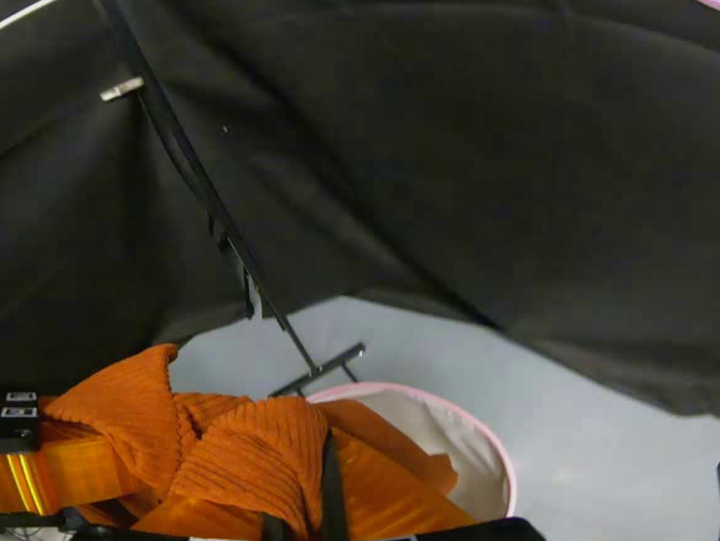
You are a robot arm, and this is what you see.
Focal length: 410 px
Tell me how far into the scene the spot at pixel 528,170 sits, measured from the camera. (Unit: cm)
It's 56.0 cm away.
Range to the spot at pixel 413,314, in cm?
The depth is 111.4 cm.
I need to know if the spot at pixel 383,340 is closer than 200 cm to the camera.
Yes
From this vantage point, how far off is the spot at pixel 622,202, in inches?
It's 19.7 in away.
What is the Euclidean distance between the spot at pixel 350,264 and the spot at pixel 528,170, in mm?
About 617 mm apart.
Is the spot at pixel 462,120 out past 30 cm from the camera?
Yes
